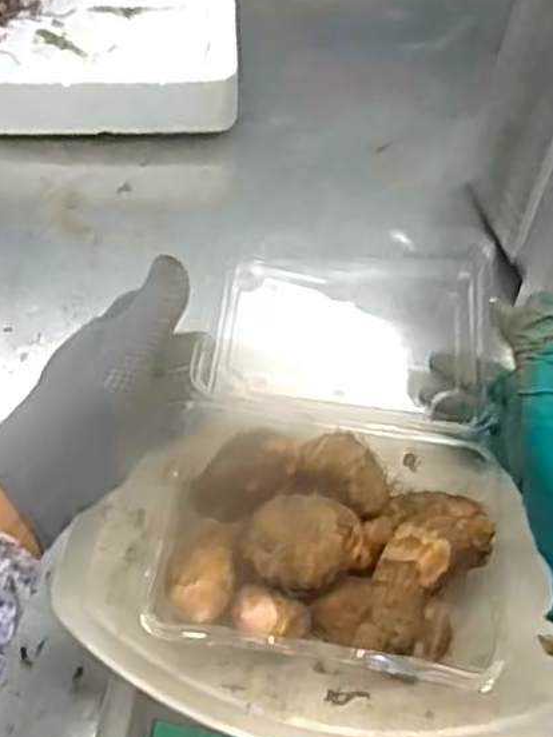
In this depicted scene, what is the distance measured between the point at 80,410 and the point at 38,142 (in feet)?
1.68

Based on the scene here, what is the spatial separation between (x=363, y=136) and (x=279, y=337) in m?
0.37

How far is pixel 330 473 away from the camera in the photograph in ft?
1.47

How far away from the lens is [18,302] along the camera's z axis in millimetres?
700

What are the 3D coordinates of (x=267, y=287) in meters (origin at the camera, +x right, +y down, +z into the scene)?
(-0.007, -0.050, 0.549)

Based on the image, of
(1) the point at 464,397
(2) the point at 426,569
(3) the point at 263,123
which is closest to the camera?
(2) the point at 426,569

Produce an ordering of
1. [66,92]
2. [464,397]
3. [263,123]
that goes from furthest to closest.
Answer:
[263,123] → [66,92] → [464,397]

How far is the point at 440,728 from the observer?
0.45 metres

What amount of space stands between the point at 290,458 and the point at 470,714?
15.9cm

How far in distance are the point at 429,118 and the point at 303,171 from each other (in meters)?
0.14

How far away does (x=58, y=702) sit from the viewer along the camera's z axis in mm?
544

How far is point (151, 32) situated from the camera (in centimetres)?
85.5

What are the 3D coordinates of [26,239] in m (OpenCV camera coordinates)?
(-0.216, -0.111, 0.738)

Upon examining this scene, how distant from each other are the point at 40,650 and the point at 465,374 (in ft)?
1.06

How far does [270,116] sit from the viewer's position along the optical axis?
850 mm

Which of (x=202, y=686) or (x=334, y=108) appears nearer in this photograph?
(x=202, y=686)

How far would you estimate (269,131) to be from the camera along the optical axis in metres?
0.84

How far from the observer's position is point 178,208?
30.57 inches

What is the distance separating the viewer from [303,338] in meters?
0.54

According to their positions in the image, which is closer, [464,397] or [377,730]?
[377,730]

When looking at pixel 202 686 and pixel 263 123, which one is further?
pixel 263 123

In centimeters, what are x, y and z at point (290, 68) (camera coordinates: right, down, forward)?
(1.2, -30.3, 89.8)

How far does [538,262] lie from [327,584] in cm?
36.9
